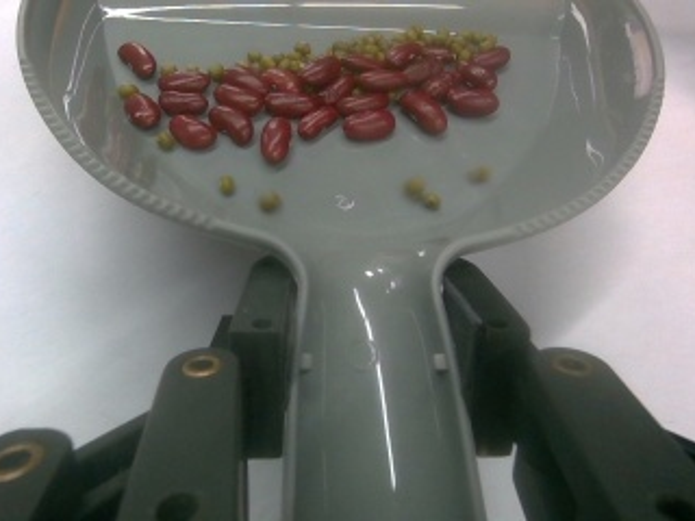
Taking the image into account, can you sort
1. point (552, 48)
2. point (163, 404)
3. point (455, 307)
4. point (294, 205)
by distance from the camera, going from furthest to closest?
1. point (552, 48)
2. point (294, 205)
3. point (455, 307)
4. point (163, 404)

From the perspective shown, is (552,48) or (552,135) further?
(552,48)

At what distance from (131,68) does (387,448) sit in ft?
0.462

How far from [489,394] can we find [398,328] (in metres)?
0.019

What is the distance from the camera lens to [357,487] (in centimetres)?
7.2

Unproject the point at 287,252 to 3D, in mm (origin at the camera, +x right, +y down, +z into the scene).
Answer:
(-11, -1, 89)

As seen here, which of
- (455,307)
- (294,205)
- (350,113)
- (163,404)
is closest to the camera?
(163,404)

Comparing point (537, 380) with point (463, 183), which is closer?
point (537, 380)

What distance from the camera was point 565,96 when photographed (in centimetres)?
15.4

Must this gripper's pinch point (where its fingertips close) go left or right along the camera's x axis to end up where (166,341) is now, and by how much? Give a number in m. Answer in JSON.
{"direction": "left", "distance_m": 0.053}

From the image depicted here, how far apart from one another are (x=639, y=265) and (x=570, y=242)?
0.94 inches

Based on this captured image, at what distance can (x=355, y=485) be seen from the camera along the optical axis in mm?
73

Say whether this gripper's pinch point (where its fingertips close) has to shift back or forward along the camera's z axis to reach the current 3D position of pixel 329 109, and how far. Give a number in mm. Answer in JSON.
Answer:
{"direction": "forward", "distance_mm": 28}

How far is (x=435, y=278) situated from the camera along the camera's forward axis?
9.0 centimetres

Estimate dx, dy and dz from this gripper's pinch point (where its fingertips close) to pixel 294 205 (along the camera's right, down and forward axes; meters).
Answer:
(-0.016, -0.022, 0.009)

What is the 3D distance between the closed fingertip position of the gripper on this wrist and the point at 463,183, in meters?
0.046

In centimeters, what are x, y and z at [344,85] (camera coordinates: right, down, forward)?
(-0.1, -5.5, 15.0)

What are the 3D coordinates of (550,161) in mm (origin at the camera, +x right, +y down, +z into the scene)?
(55, -27, 131)

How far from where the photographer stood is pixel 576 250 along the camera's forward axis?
0.560ft

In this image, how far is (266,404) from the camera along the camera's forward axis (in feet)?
0.245

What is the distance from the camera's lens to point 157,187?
115mm

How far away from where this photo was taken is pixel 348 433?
0.076 meters

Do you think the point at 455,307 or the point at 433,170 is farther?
the point at 433,170

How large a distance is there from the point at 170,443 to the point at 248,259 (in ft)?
0.309

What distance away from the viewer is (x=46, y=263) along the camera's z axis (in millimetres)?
139

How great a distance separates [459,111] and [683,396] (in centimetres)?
10.6

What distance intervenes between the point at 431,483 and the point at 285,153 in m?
0.091
